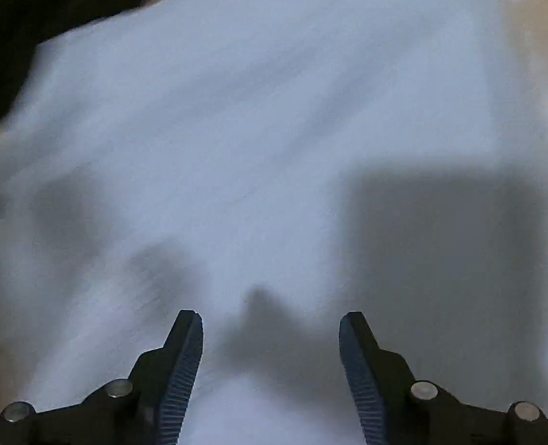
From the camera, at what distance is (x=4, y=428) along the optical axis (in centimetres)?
4.6

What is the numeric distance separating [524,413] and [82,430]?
8.5cm

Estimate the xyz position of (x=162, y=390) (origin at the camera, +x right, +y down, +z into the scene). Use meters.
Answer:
(-0.023, 0.034, 0.065)

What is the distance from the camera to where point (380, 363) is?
73 millimetres

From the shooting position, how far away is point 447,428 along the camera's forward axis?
0.052 meters

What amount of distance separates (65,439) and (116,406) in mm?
13

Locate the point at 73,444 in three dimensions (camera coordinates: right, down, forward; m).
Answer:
(-0.035, 0.039, 0.047)

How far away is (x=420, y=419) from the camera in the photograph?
0.057 meters

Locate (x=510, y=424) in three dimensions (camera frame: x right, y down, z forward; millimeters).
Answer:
(46, 39, 50)

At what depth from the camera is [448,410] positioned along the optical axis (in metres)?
0.056

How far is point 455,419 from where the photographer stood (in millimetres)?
54

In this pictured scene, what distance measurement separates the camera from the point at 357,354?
0.080 meters

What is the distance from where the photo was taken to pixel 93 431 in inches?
2.01

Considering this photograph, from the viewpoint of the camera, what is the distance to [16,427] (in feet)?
0.156
